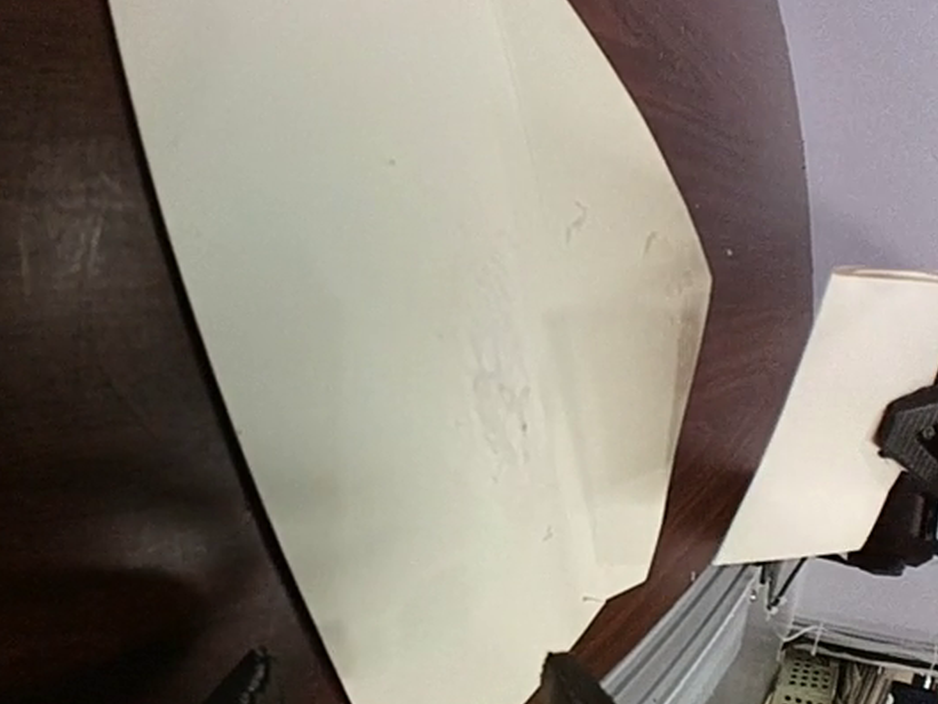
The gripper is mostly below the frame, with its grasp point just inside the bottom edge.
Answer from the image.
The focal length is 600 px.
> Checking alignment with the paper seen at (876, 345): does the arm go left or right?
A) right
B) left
A
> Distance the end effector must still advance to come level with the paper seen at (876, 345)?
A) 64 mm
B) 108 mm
A
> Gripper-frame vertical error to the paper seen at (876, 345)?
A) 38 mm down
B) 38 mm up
B
